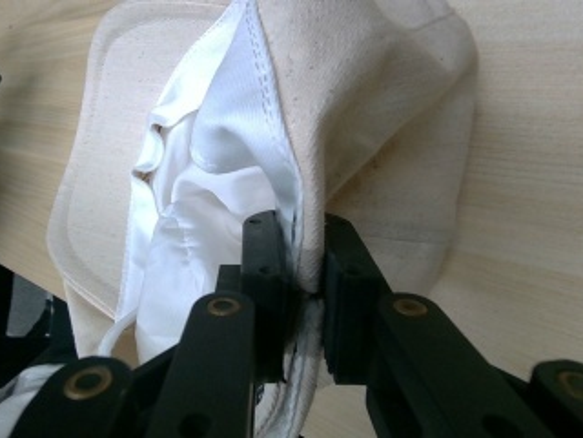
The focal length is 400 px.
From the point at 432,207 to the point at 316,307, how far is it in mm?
89

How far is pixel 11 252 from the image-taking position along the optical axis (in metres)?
0.339

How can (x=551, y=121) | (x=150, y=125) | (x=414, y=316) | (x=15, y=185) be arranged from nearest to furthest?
(x=414, y=316) < (x=551, y=121) < (x=150, y=125) < (x=15, y=185)

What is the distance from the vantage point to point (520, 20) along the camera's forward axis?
153mm

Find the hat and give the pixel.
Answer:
(186,183)

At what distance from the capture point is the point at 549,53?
0.149 meters

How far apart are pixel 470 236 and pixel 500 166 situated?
0.093ft

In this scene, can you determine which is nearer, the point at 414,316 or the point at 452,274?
the point at 414,316

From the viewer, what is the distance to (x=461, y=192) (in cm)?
16.2

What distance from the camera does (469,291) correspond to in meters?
0.163

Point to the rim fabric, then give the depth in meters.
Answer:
[303,208], 0.087 meters

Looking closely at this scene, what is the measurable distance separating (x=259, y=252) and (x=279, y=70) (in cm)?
4.2

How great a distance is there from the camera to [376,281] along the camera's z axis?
7.7 cm

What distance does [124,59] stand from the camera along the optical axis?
0.858 ft

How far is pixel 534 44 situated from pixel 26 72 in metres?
0.369

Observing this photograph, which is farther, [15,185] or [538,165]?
[15,185]

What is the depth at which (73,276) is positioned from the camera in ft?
0.917

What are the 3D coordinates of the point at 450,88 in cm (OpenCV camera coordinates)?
(5.7, -4.7, 14.6)

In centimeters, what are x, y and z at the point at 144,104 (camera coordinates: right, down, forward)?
(-9.6, -7.4, 25.1)
